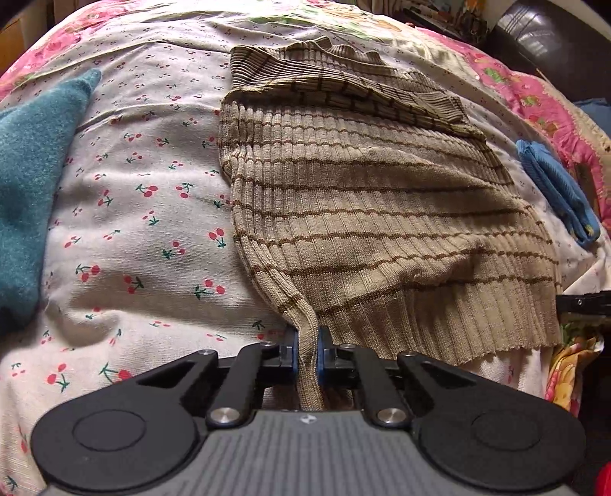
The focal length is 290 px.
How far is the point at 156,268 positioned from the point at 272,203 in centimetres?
9.5

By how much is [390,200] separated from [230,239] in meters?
0.138

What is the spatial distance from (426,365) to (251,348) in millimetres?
62

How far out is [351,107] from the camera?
0.300 meters

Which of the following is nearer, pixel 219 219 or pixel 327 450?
pixel 327 450

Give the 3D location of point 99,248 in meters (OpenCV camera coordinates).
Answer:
(-0.131, -0.011, 0.144)

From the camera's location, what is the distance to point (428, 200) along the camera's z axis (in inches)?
9.56

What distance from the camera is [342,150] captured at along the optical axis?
244 mm

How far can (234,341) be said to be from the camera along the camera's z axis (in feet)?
0.474

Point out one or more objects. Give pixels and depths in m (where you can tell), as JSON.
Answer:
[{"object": "cherry-print sheet", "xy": [145, 214], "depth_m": 0.169}, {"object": "folded blue knit garment", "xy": [558, 191]}, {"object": "pink floral blanket", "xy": [535, 95]}, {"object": "teal fuzzy cloth", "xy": [31, 183]}]

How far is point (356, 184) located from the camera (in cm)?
23.3

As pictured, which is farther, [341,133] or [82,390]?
[341,133]

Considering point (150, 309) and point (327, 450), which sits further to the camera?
point (150, 309)

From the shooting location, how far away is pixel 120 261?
14.4cm

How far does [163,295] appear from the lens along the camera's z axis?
0.492 feet

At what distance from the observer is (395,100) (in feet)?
0.982

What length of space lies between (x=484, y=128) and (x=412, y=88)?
0.500 feet

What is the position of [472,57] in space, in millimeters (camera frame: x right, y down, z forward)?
(627, -796, 727)
